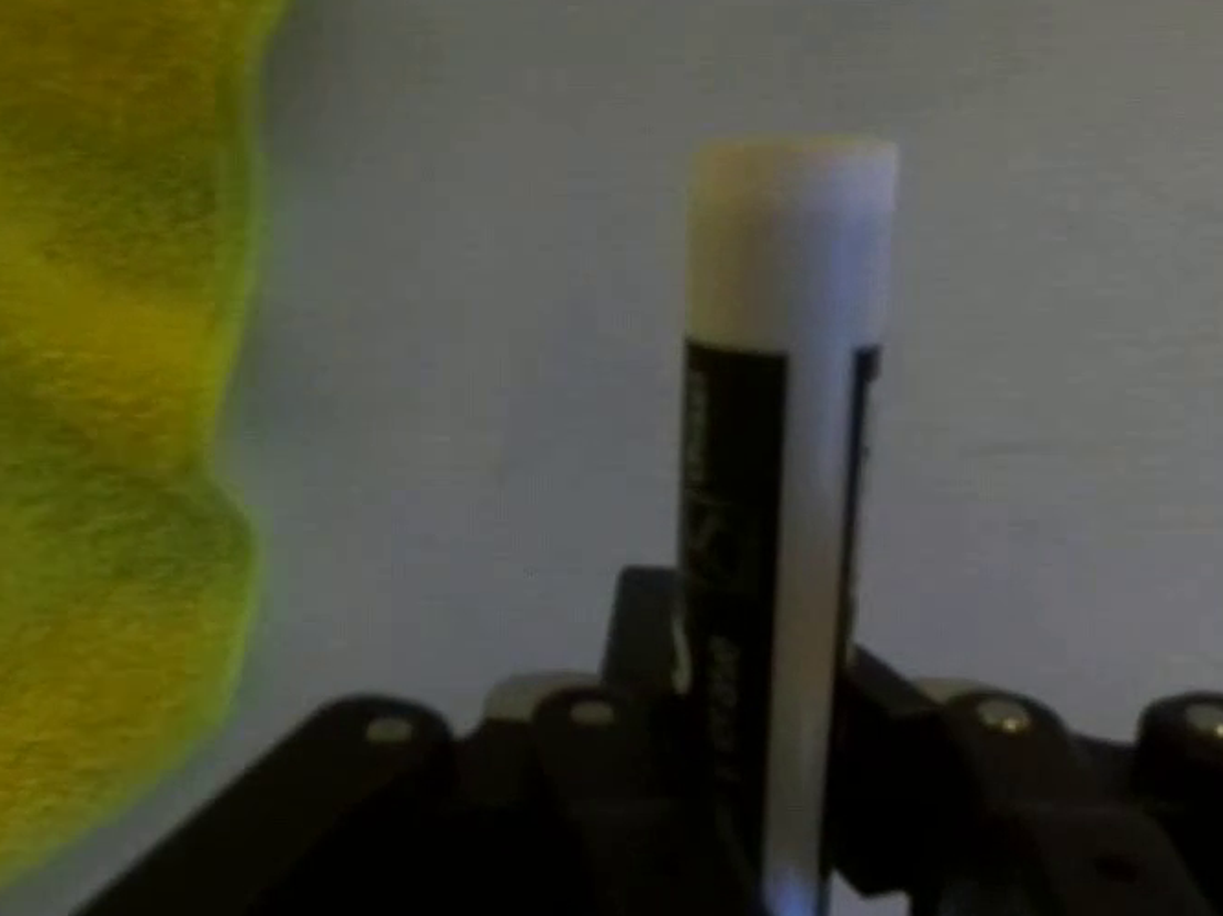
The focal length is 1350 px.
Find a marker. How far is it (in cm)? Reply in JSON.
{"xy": [788, 210], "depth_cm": 11.5}
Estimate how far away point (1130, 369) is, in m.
0.205
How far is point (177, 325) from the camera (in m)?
0.221
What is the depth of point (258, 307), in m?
0.230
